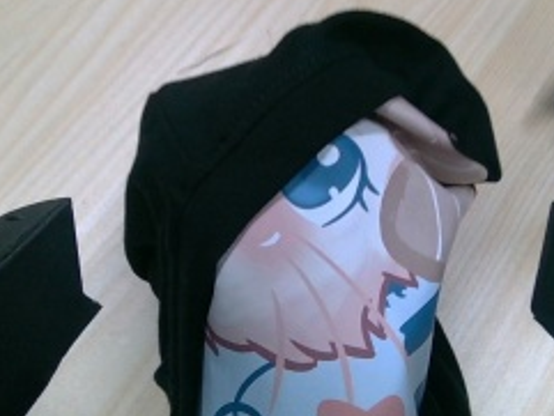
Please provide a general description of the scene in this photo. A rounded object printed with a cartoon character's face lies on a light wood-grain surface, partly covered by black fabric. The printed artwork includes blue details and a pinkish blush. Dark parts of the gripper appear at the edges of the view.
Answer this for the image: point (316, 148) closer to the camera than point (493, 329)? Reply YES or NO. YES
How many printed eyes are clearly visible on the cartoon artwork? One eye
Measure the straight-line distance from the cloth seen at (235, 136) to point (375, 164). [millimetres] 34 mm
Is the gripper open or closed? The gripper is open.
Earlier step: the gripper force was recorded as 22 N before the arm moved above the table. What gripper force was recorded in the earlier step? 22 N
